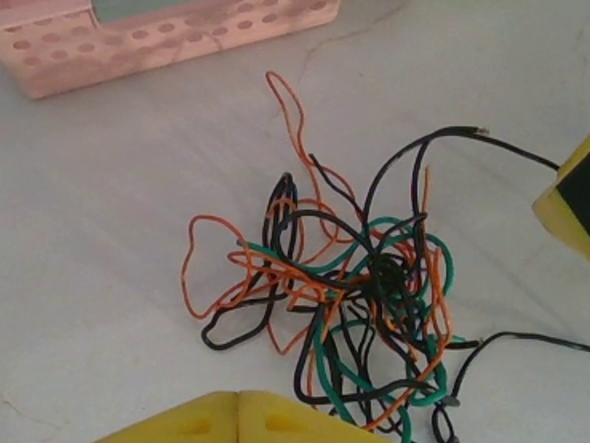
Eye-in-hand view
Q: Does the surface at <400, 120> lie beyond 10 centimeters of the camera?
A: Yes
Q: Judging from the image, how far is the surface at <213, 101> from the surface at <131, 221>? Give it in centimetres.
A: 8.4 centimeters
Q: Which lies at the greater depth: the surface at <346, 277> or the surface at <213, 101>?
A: The surface at <213, 101>
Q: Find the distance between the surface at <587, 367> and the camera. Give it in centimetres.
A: 31.5 centimeters
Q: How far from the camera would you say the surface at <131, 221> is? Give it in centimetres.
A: 32.8 centimeters
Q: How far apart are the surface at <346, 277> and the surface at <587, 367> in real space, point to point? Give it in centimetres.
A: 12.3 centimeters
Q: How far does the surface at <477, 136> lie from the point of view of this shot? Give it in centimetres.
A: 35.4 centimeters
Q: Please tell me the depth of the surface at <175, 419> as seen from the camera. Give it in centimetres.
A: 8.2 centimeters
